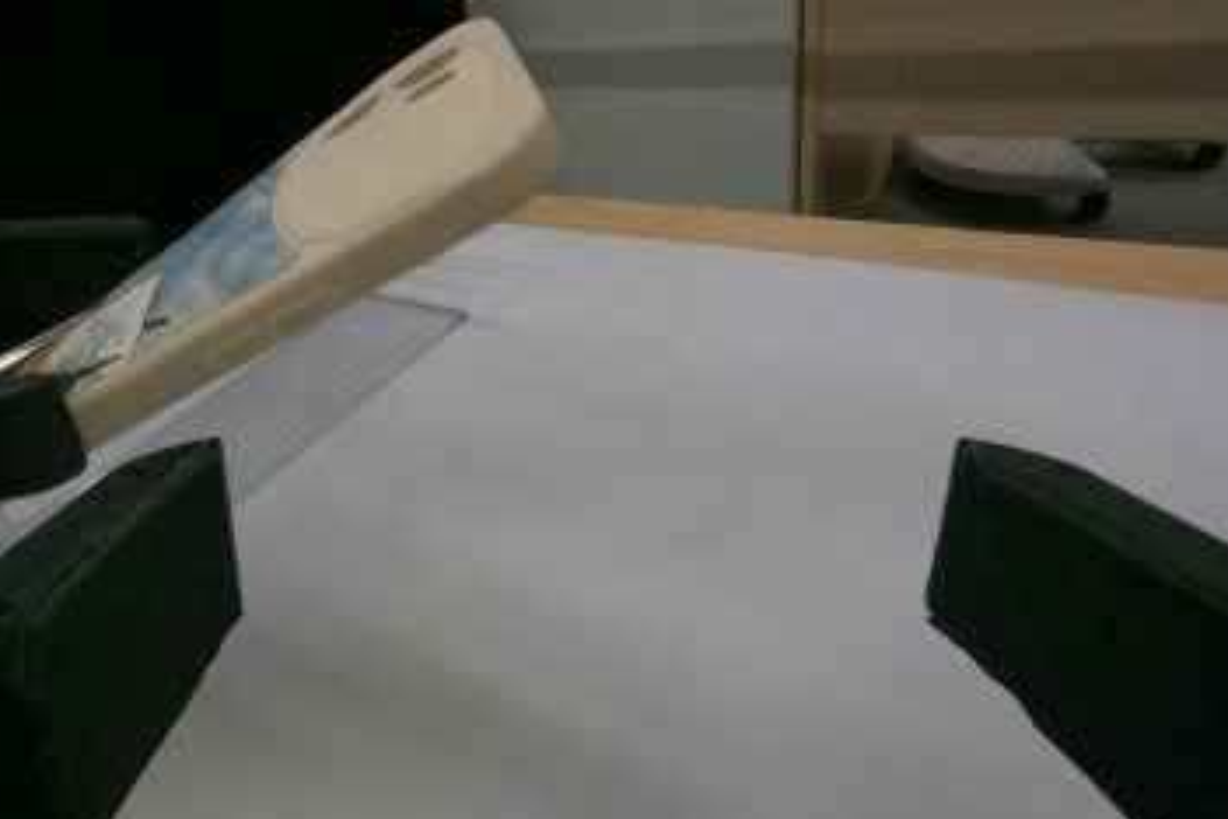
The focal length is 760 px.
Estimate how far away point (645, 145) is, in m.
1.553
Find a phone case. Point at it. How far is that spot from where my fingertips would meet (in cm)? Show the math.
Where the fingertips would meet: pixel (572, 463), depth: about 11.2 cm
Phone case: pixel (435, 152), depth: about 14.3 cm
Ahead = object depth - fingertip depth = 14.3 - 11.2 = 3.1 cm
Right of the fingertips: about -2.3 cm
Down from the fingertips: about -5.7 cm
Straight-line distance = sqrt(ahead^2 + right^2 + down^2) = sqrt(3.1^2 + (-2.3)^2 + (-5.7)^2) = 6.9 cm
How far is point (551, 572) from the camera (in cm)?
27.5
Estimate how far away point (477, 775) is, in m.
0.219
